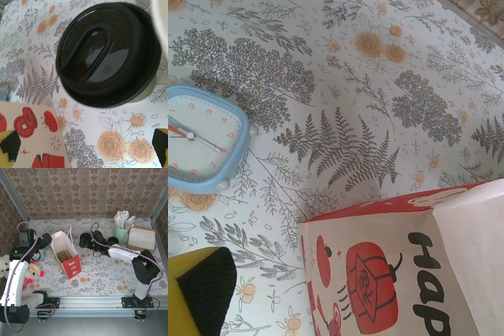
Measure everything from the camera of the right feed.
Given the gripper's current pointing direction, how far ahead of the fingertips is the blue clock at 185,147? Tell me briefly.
Something like 0.180 m.
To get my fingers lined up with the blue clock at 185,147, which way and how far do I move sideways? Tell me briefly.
Around 0.177 m left.
